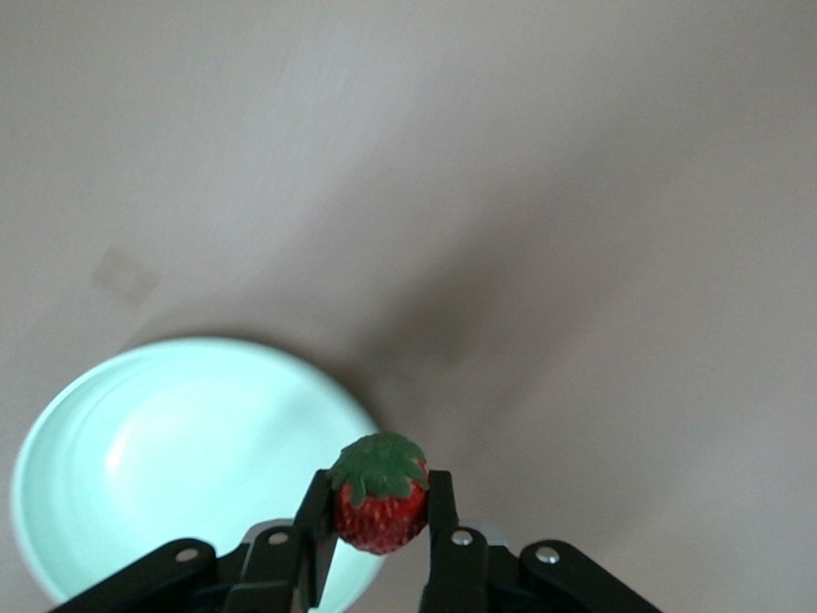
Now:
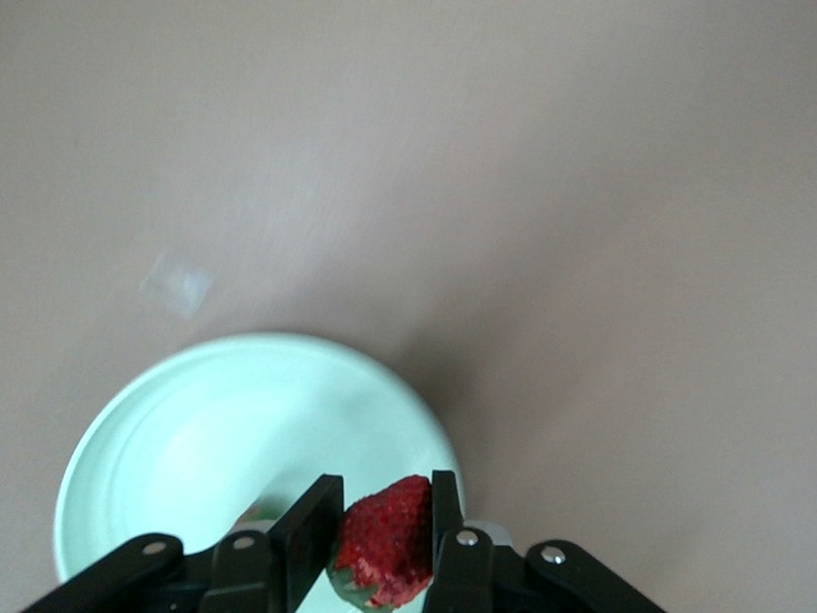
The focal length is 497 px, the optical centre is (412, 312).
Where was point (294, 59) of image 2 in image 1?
[239, 44]
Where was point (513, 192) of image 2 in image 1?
[469, 193]
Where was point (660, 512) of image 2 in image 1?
[596, 506]
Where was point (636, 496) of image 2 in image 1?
[573, 490]
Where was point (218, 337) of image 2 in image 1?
[169, 328]
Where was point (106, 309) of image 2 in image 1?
[58, 298]
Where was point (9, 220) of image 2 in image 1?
out of view
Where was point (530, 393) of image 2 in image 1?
[475, 393]
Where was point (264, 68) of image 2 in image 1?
[208, 54]
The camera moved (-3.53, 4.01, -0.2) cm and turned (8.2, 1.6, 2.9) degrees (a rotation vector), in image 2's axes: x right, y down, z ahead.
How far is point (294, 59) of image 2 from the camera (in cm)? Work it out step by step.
In image 1: (239, 44)
Lens distortion: small
Corrected for the turn = (239, 44) rotated by (-8.2, -1.6, -2.9) degrees = (224, 136)
Parallax in y = 136 - 59 = 77 px
Pixels from centre = 136 - 312 = -176 px
Depth = (focal length · move down - pixels from centre · move ahead) / parallax = (497 · 4.01 - (-176) · (-0.2)) / 77 = (1992.97 - 35.2) / 77 = 1957.77 / 77 = 25.4 cm
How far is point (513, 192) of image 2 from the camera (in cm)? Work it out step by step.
In image 1: (469, 193)
Lens distortion: small
Corrected for the turn = (469, 193) rotated by (-8.2, -1.6, -2.9) degrees = (450, 264)
Parallax in y = 264 - 192 = 72 px
Pixels from centre = 264 - 312 = -48 px
Depth = (focal length · move down - pixels from centre · move ahead) / parallax = (497 · 4.01 - (-48) · (-0.2)) / 72 = (1992.97 - 9.6) / 72 = 1983.37 / 72 = 27.5 cm
